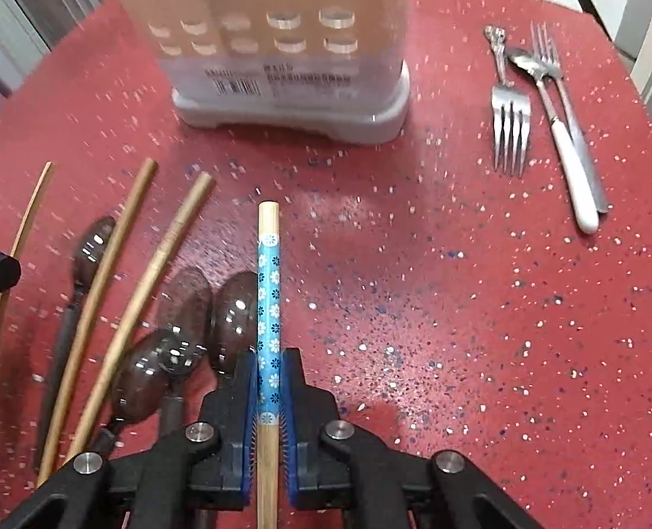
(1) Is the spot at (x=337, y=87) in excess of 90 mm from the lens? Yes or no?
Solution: yes
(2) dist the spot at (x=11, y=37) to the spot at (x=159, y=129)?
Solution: 1028 mm
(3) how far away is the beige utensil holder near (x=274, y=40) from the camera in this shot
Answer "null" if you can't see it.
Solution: 150 mm
